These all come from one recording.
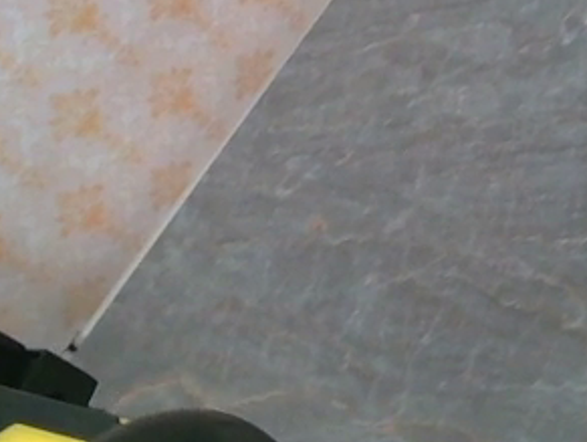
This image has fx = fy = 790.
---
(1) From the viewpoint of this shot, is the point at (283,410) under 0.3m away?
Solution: no
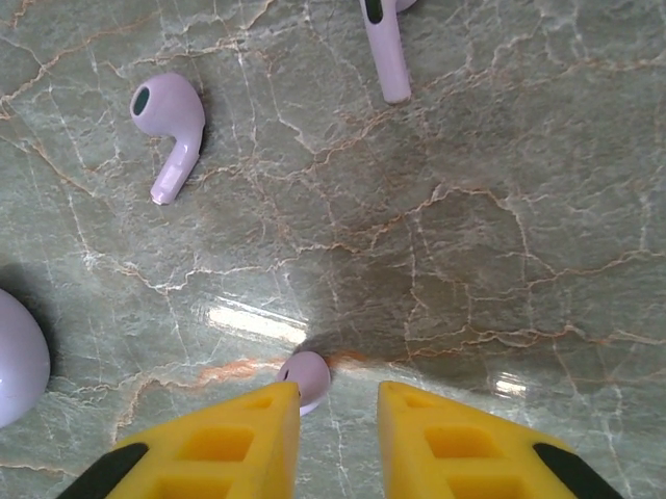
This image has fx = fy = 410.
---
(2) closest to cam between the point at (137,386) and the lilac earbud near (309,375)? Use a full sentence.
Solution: Of the point at (137,386) and the lilac earbud near (309,375), the camera is closer to the lilac earbud near (309,375).
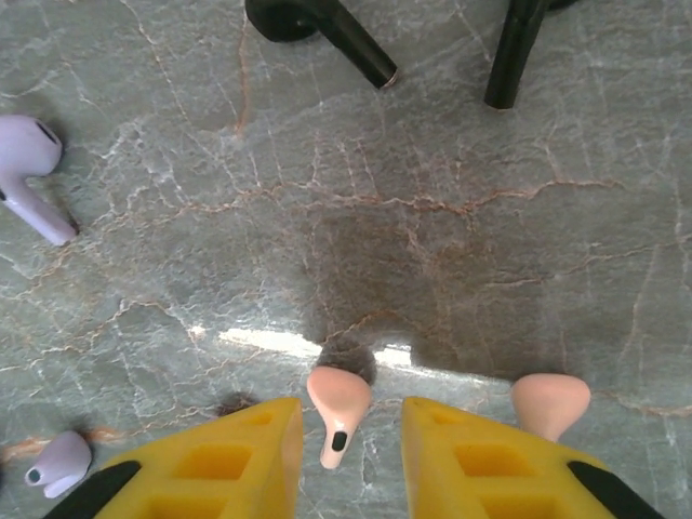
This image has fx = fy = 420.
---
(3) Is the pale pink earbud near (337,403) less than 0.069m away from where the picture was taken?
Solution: no
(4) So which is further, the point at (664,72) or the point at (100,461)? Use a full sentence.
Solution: For the point at (664,72) versus the point at (100,461), the deeper object is the point at (100,461).
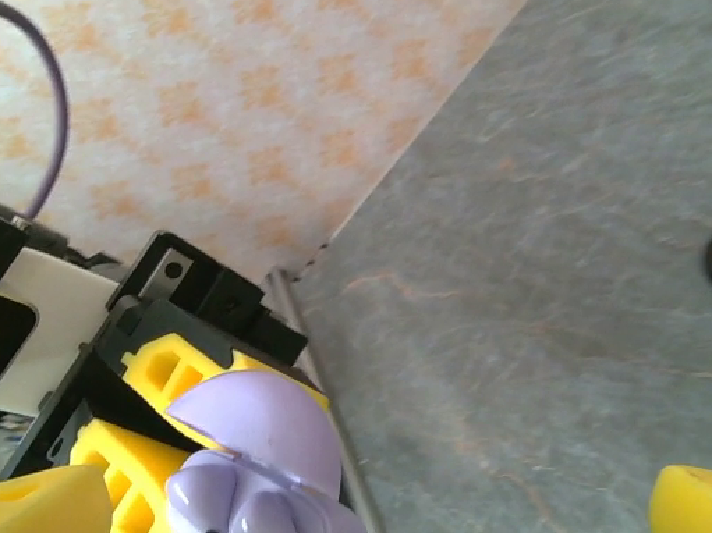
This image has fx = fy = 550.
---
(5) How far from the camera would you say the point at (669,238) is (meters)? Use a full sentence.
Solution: From the viewpoint of this photo, the point at (669,238) is 0.34m away.
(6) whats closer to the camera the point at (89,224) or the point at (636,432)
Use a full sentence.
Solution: Comparing the point at (89,224) with the point at (636,432), the nearer to the camera is the point at (636,432).
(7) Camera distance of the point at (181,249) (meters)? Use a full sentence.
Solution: From the viewpoint of this photo, the point at (181,249) is 0.19m away.
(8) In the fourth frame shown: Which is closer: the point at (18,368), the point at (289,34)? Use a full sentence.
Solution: Measured from the camera, the closer of the point at (18,368) and the point at (289,34) is the point at (18,368).
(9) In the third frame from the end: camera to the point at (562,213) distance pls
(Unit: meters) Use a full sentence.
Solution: The range from the camera to the point at (562,213) is 0.09m.
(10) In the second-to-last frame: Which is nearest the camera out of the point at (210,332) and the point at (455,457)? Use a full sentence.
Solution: The point at (210,332) and the point at (455,457) differ in depth, and the closer of them is the point at (455,457).
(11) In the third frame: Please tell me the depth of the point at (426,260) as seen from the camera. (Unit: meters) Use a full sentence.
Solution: The picture puts the point at (426,260) at a depth of 0.10m.
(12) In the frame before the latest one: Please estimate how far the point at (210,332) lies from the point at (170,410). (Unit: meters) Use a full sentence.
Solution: Going straight from the point at (210,332) to the point at (170,410) covers 0.03m.
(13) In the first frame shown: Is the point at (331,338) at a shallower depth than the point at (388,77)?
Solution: yes
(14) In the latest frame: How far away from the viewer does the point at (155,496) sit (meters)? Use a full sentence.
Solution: The point at (155,496) sits 0.13m from the camera.
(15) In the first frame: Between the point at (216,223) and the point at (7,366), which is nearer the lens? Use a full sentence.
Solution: From the camera's viewpoint, the closer of the point at (7,366) and the point at (216,223) is the point at (7,366).
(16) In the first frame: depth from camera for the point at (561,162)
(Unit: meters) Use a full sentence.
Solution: The picture puts the point at (561,162) at a depth of 0.48m.
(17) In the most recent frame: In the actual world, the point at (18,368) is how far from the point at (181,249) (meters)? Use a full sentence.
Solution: A straight line from the point at (18,368) to the point at (181,249) would be 0.06m long.
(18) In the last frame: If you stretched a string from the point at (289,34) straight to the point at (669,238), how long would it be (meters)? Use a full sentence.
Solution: A string stretched from the point at (289,34) to the point at (669,238) would measure 0.48m.
